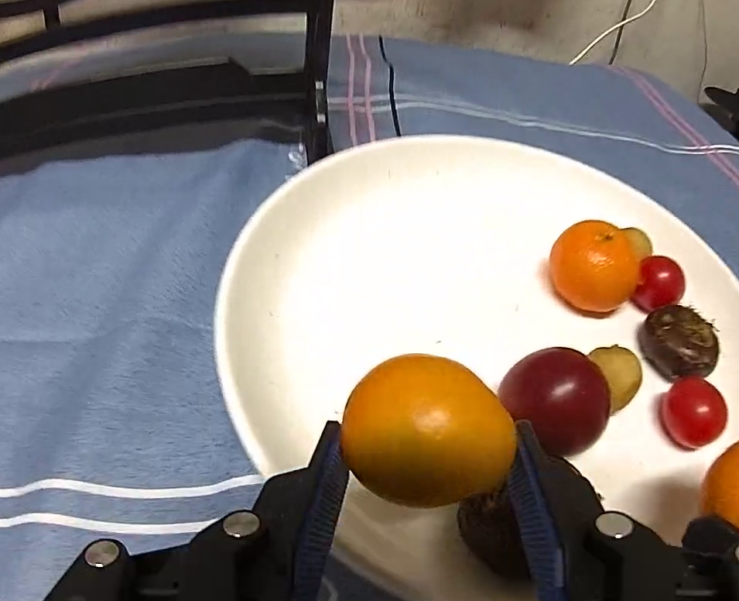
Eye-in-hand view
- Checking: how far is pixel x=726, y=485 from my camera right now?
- 9.7 centimeters
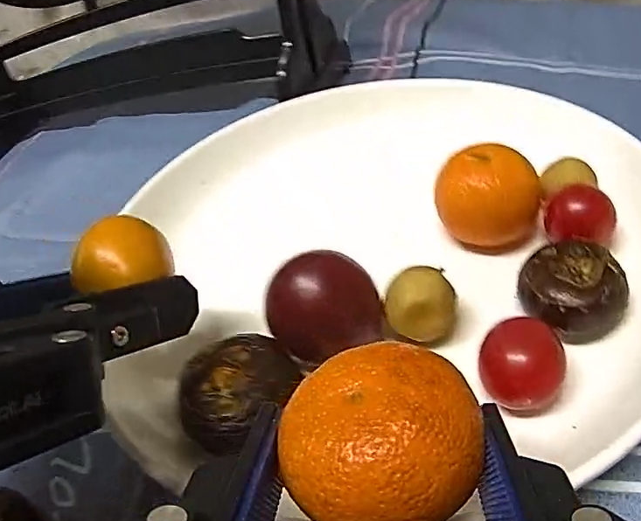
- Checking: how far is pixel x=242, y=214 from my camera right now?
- 27.4 centimeters
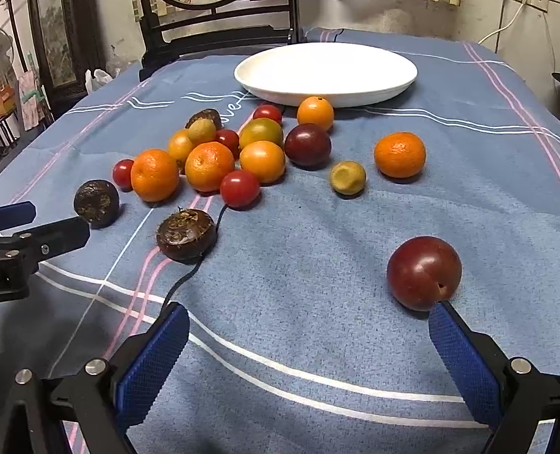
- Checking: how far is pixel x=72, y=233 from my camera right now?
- 14.1 centimeters
